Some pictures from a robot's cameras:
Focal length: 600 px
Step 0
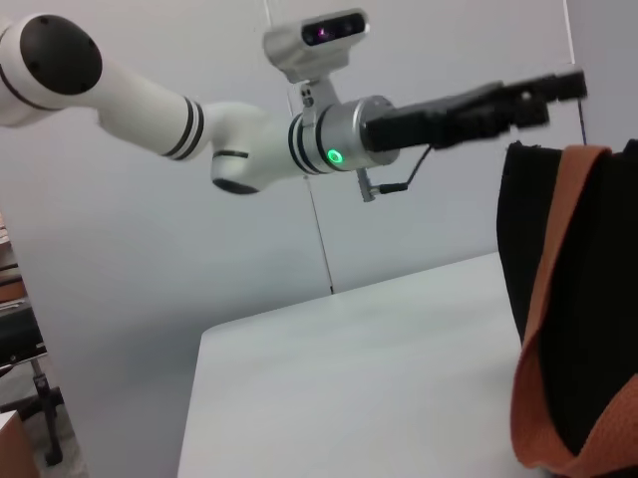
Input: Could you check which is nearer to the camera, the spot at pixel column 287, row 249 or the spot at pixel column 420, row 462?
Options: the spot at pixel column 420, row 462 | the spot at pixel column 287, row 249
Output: the spot at pixel column 420, row 462
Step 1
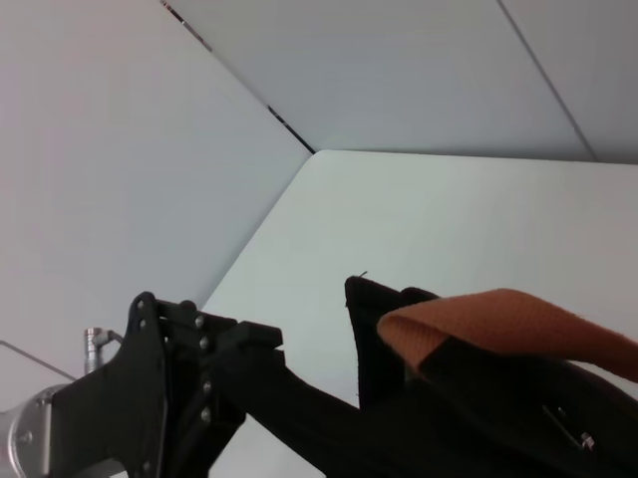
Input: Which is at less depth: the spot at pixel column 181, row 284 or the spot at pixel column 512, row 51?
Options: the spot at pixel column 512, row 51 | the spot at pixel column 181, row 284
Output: the spot at pixel column 512, row 51
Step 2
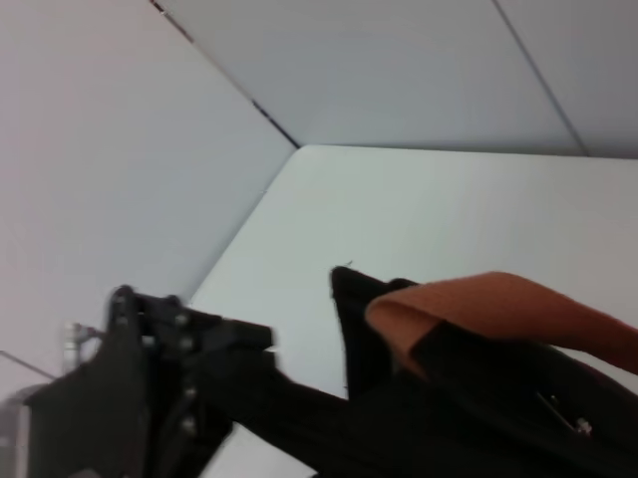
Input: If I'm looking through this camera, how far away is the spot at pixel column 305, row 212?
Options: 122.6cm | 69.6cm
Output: 69.6cm
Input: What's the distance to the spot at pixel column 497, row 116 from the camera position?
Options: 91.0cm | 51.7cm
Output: 51.7cm
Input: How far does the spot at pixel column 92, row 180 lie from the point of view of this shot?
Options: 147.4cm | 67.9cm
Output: 67.9cm
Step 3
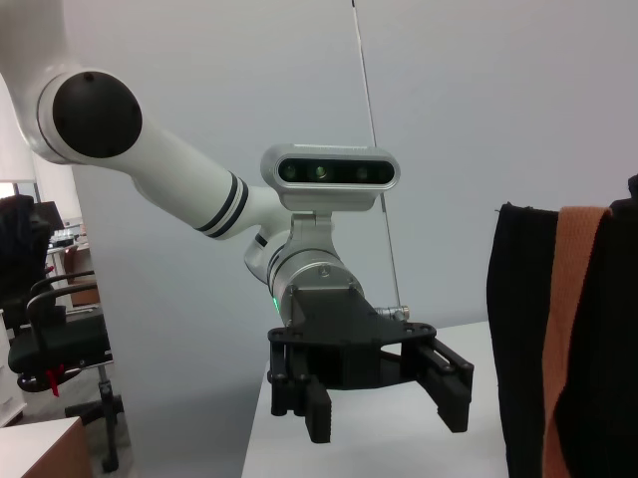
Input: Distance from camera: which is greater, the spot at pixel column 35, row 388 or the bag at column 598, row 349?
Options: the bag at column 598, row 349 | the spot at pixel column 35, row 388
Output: the spot at pixel column 35, row 388
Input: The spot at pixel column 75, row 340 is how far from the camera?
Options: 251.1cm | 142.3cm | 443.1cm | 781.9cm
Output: 251.1cm
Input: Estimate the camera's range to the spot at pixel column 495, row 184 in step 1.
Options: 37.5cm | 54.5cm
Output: 54.5cm
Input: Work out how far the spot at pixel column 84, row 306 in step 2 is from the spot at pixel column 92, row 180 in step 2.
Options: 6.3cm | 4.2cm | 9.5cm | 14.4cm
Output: 14.4cm
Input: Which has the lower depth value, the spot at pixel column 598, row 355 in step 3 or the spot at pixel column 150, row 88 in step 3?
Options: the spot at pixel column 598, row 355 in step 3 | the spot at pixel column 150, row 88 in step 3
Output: the spot at pixel column 598, row 355 in step 3
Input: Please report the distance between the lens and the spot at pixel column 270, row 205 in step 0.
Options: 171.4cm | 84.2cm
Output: 84.2cm
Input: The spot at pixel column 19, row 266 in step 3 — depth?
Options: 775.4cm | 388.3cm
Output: 388.3cm
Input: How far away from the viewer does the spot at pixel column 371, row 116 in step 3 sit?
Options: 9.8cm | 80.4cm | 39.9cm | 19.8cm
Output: 80.4cm
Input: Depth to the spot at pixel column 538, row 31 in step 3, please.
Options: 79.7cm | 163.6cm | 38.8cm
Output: 79.7cm
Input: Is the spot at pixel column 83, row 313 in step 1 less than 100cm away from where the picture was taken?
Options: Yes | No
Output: Yes
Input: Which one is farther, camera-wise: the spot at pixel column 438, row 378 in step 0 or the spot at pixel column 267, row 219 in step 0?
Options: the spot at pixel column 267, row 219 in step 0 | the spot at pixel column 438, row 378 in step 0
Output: the spot at pixel column 267, row 219 in step 0
